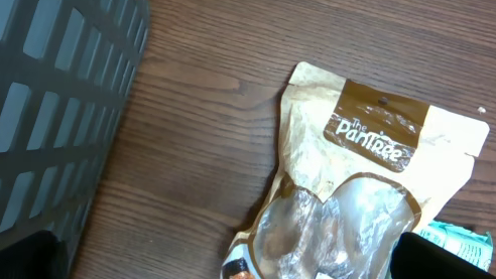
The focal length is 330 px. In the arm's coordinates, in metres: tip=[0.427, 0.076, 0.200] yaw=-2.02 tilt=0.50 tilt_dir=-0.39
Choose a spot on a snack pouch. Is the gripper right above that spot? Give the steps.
Snack pouch: at (471, 245)
Going straight down, the gripper lands at: (223, 182)
Gap right in the picture ~ 0.202 m
Gap up in the picture ~ -0.045 m
Picture right, in the arm's axes = (cos(yaw), sin(yaw)) = (cos(-2.02), sin(-2.02)) = (-0.434, -0.901)
Picture up, in the arm's axes = (-sin(yaw), cos(yaw)) = (0.901, -0.434)
Move = gap right * picture right + gap up * picture up = 0.202 * (-0.434, -0.901) + (-0.045) * (0.901, -0.434) = (-0.128, -0.162) m
Target = tip + move = (0.427, 0.076) + (-0.128, -0.162) = (0.299, -0.086) m
Length of the move = sqrt((-0.128)**2 + (-0.162)**2) = 0.206 m
Lined up (within 0.02 m)? 0.206 >= 0.02, so no
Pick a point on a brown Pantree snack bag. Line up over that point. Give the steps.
Brown Pantree snack bag: at (379, 150)
Going straight down, the gripper lands at: (223, 182)
Gap right in the picture ~ 0.125 m
Gap up in the picture ~ 0.030 m
Picture right, in the arm's axes = (cos(yaw), sin(yaw)) = (cos(-2.02), sin(-2.02)) = (-0.434, -0.901)
Picture up, in the arm's axes = (-sin(yaw), cos(yaw)) = (0.901, -0.434)
Move = gap right * picture right + gap up * picture up = 0.125 * (-0.434, -0.901) + 0.030 * (0.901, -0.434) = (-0.027, -0.126) m
Target = tip + move = (0.427, 0.076) + (-0.027, -0.126) = (0.400, -0.050) m
Length of the move = sqrt((-0.027)**2 + (-0.126)**2) = 0.129 m
Lined up to begin with (within 0.02 m)? 0.129 >= 0.02, so no
